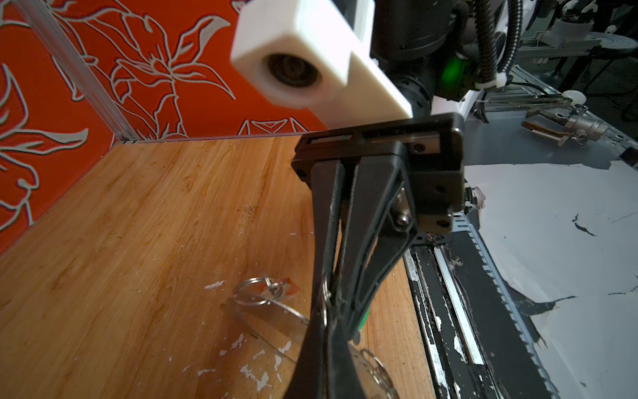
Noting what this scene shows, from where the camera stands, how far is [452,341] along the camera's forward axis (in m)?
0.281

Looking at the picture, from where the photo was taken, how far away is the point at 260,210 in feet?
1.435

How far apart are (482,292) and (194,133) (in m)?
0.806

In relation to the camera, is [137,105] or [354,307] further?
[137,105]

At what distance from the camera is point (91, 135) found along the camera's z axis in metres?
0.598

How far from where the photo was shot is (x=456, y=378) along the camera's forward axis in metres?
0.257

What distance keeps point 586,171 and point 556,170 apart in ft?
0.177

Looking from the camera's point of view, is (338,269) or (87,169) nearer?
(338,269)

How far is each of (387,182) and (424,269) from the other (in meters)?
0.294

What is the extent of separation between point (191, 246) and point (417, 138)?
16.17 inches

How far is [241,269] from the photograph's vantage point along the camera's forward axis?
14.12 inches

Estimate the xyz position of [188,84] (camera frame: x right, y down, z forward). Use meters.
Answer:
(-0.368, -0.278, 0.612)

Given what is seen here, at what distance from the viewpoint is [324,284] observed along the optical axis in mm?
104

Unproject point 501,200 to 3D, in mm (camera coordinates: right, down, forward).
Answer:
(335, 14, 420)

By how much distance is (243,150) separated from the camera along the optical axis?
0.576 m

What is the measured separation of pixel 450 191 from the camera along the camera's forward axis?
12.2 centimetres

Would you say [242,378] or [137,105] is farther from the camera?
[137,105]

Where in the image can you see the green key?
[364, 319]
